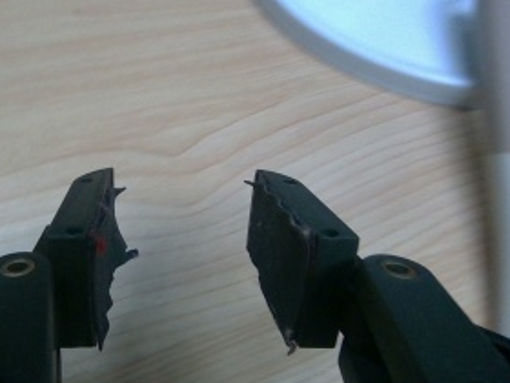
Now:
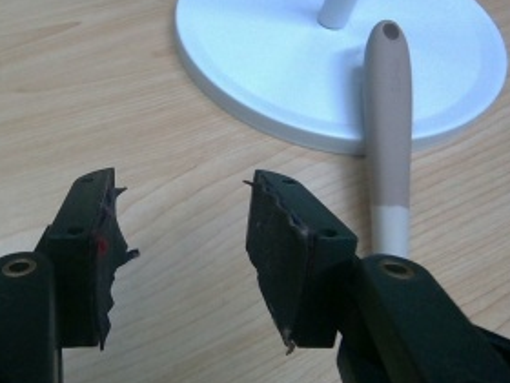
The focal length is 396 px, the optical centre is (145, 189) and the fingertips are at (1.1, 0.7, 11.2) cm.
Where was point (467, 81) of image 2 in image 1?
out of view
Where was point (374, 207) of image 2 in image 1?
[494, 157]
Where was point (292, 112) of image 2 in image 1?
[388, 54]
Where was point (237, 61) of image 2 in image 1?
out of view
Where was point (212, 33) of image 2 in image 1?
out of view
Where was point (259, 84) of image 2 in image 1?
[350, 24]
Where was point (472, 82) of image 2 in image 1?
out of view
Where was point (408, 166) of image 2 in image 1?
out of view
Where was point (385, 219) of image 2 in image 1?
out of view
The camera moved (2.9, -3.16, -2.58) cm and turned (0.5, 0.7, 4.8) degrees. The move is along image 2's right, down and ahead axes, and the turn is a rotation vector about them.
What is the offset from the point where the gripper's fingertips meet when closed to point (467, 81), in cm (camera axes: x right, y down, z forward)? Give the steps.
Match in image 1: out of view, so can't triangulate
Depth by eye ≈ 23.1 cm
Right of the camera ≈ 19.0 cm
Down from the camera ≈ -6.4 cm
Offset = (right, down, depth) − fingertips = (19.0, -6.4, 23.1) − (1.1, 0.7, 11.2) = (17.9, -7.1, 11.9) cm
Between the fingers? no
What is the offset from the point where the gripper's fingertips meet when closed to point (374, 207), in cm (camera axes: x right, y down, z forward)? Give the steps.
Match in image 1: (494, 157)
Lens distortion: small
Without the rotation = (494, 157) rotated by (-0.5, -0.7, -4.8) degrees = (481, 132)
Shift in x = 481 − 374 = 107 px
Pixels from centre = 481 − 145 = 336 px
Depth = (focal length × move right − pixels from centre × move ahead) ÷ shift = (396 × 2.9 − 336 × (-2.58)) ÷ 107 = (1148.4 − (-866.88)) ÷ 107 = 2015.28 ÷ 107 = 18.8 cm
Right of the camera = (x − centre x) × depth ÷ focal length = (374 − 145) × 18.8 ÷ 396 = 10.9 cm
Down from the camera = (y − centre y) × depth ÷ focal length = (207 − 189) × 18.8 ÷ 396 = 0.9 cm
Offset = (right, down, depth) − fingertips = (10.9, 0.9, 18.8) − (1.1, 0.7, 11.2) = (9.8, 0.2, 7.6) cm
Between the fingers? no
